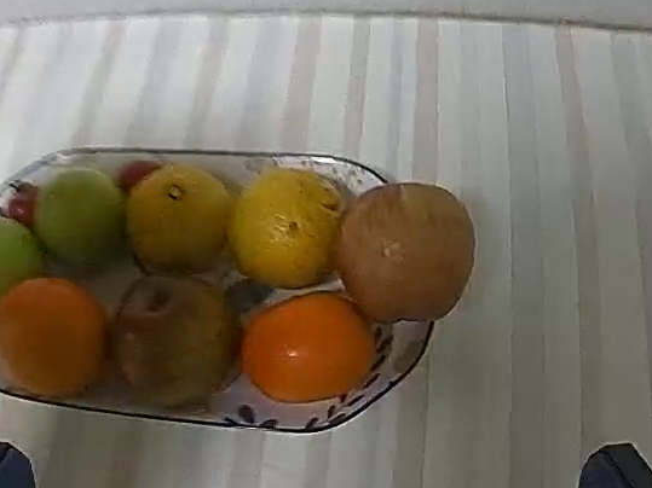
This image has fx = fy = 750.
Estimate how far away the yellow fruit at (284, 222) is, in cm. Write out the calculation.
Actual span ≈ 5.9 cm
Edges: (270, 285), (296, 169)
Apparent span = √((296 − 270)² + (285 − 169)²) = 119 px
Depth = focal length × actual span / apparent span = 750 × 5.9 / 119 = 37.2 cm
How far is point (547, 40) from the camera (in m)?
0.483
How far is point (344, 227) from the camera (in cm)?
34.3
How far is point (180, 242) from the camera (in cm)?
38.1
